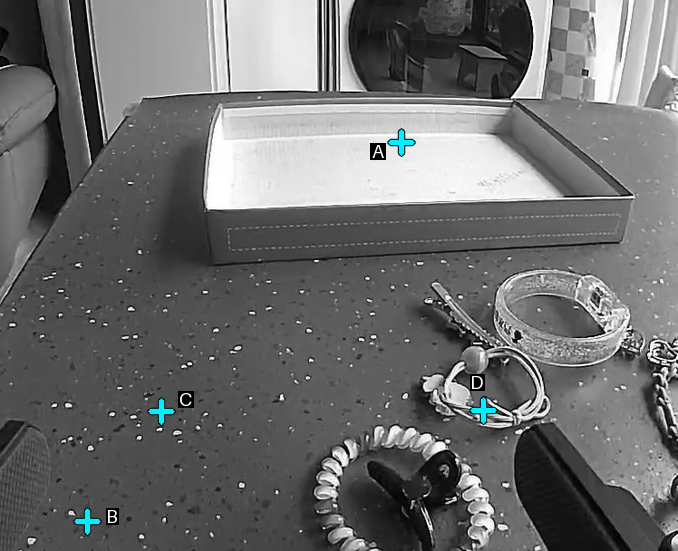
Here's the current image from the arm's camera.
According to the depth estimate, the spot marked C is 0.24m from the camera.
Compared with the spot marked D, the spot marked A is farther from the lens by 0.25m.
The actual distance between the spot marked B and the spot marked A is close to 0.41m.
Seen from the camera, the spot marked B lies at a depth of 0.19m.
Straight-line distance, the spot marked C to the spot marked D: 0.14m.
